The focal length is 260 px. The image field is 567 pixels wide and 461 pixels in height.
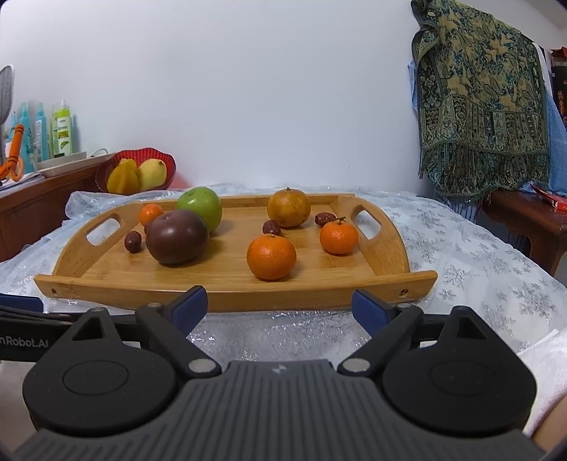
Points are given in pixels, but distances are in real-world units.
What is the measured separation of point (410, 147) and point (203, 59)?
67.1 centimetres

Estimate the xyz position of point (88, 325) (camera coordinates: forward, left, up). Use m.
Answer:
(0.068, 0.066, -0.034)

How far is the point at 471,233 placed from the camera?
0.34 metres

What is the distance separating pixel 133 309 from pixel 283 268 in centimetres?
13.4

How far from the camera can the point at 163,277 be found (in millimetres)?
231

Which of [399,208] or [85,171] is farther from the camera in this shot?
[85,171]

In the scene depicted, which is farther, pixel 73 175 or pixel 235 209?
pixel 73 175

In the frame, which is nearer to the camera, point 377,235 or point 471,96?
point 377,235

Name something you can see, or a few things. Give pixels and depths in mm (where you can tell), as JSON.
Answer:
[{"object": "green apple", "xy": [200, 206]}, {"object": "wooden tray", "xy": [227, 280]}, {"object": "patterned cloth", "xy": [482, 99], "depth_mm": 549}, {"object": "dark purple fruit", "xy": [176, 236], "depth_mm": 238}, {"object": "red bowl", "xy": [167, 163]}]

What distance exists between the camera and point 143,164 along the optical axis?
55.7 centimetres

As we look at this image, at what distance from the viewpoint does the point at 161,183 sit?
57.9 centimetres

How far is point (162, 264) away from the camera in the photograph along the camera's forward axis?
254 millimetres

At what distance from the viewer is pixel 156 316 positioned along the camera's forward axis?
80 millimetres

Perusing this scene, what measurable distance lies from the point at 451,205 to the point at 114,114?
1044mm

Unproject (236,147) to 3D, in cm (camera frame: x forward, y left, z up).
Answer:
(72.6, 12.7, 22.8)

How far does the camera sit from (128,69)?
0.63 meters

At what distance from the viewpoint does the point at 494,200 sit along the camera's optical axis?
0.52 metres

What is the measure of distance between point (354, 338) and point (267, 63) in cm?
71.9
